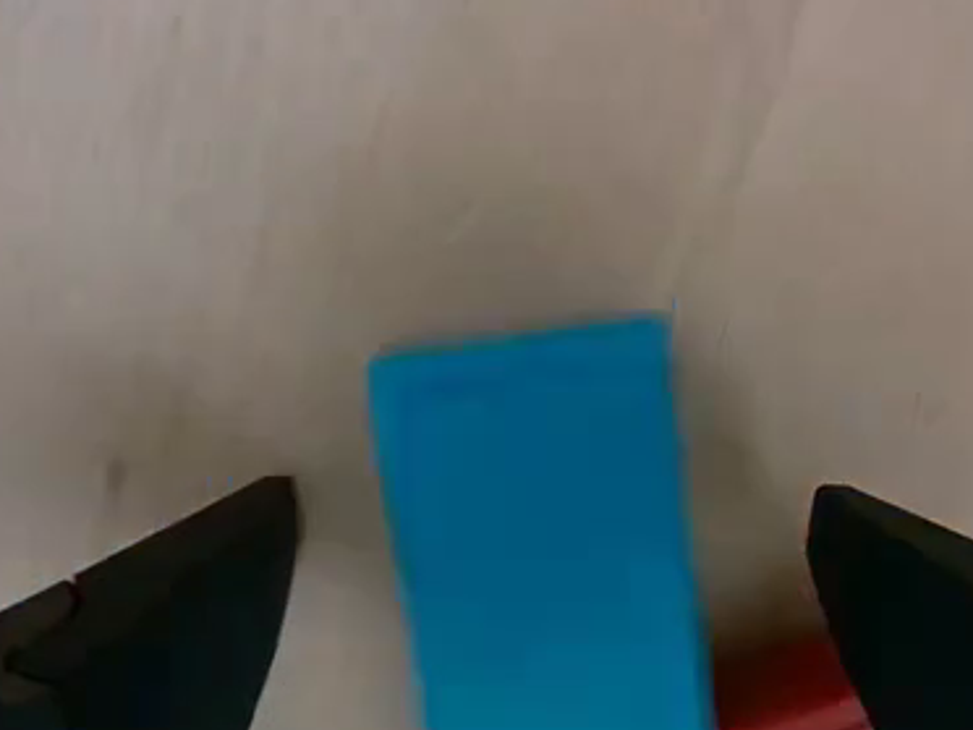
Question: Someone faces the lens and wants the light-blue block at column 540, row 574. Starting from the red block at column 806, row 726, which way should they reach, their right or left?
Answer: Right

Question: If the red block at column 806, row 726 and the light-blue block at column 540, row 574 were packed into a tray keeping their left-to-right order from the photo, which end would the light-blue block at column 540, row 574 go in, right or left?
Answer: Left

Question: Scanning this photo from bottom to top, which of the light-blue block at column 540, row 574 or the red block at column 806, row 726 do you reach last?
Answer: The light-blue block

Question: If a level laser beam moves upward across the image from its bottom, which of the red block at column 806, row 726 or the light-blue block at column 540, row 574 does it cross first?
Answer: The red block

